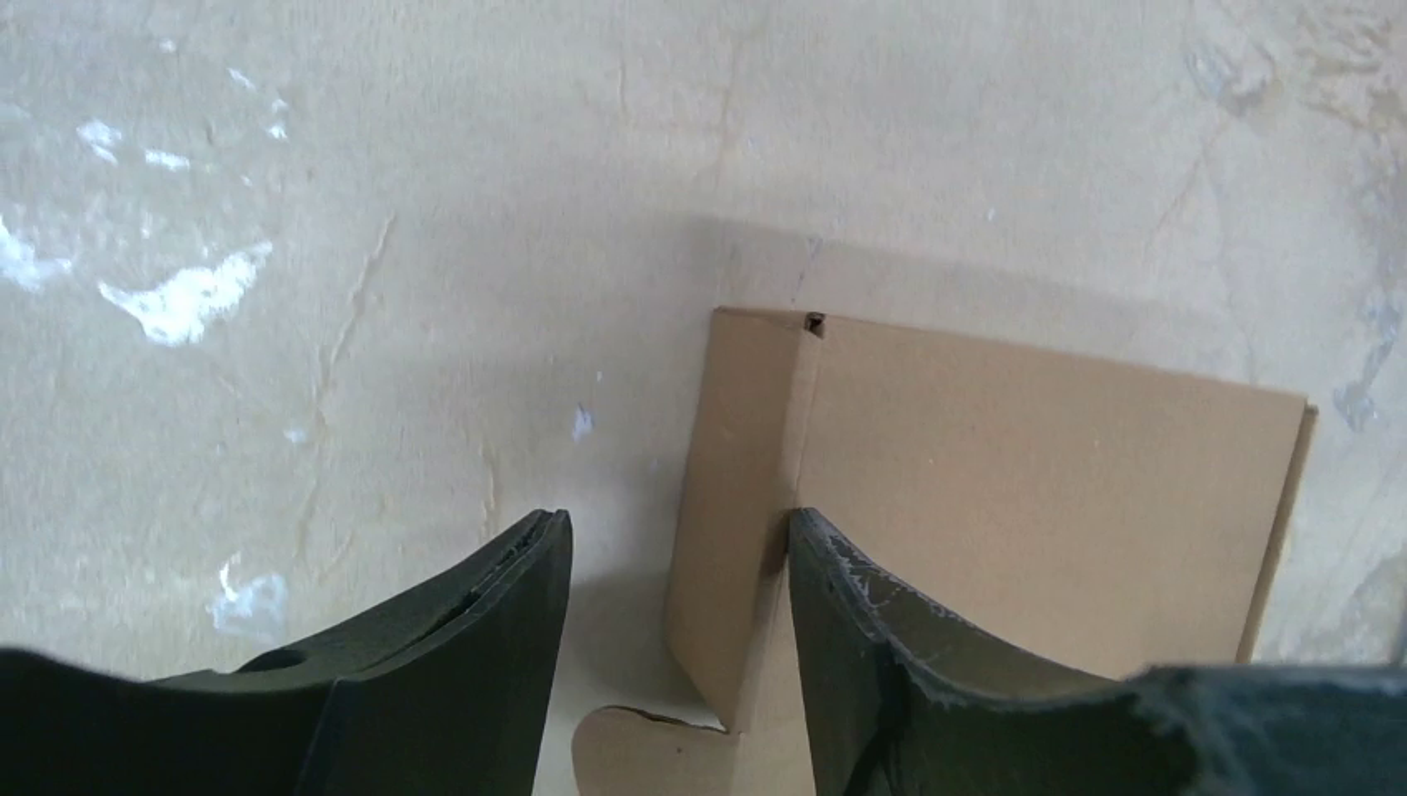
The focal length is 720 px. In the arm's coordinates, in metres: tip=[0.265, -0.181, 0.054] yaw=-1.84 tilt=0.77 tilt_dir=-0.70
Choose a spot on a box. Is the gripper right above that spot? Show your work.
Box: at (1031, 483)
Spot straight below the gripper: (622, 477)
Offset right in the picture: about 0.090 m
Offset up in the picture: about 0.002 m
Picture right, in the arm's axes = (cos(yaw), sin(yaw)) = (cos(-1.84), sin(-1.84)) = (-0.266, -0.964)
Picture up, in the arm's axes = (-sin(yaw), cos(yaw)) = (0.964, -0.266)
Move = offset right * picture right + offset up * picture up = 0.090 * (-0.266, -0.964) + 0.002 * (0.964, -0.266) = (-0.022, -0.087) m
Target = tip + move = (0.265, -0.181) + (-0.022, -0.087) = (0.243, -0.268) m
Distance to move = sqrt((-0.022)^2 + (-0.087)^2) = 0.090 m
Lined up (within 0.02 m)? 0.090 >= 0.02, so no
